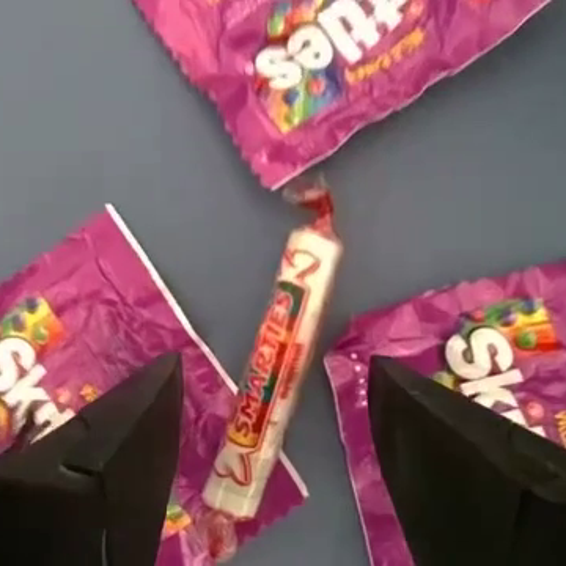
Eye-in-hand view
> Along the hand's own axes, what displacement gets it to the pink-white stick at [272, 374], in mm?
2 mm left, 0 mm down and 0 mm back
